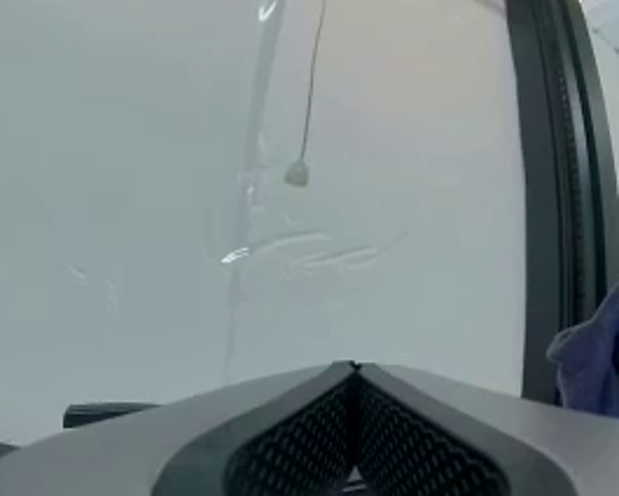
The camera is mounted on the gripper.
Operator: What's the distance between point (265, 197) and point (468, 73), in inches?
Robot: They're about 13.7 inches apart.
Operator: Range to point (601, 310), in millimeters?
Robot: About 177 millimeters from the camera.
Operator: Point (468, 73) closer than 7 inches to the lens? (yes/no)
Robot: No
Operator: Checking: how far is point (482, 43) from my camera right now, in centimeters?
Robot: Its depth is about 44.7 centimeters.
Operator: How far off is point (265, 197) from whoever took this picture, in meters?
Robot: Maybe 0.319 meters.
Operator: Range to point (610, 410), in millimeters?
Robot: Approximately 170 millimeters.
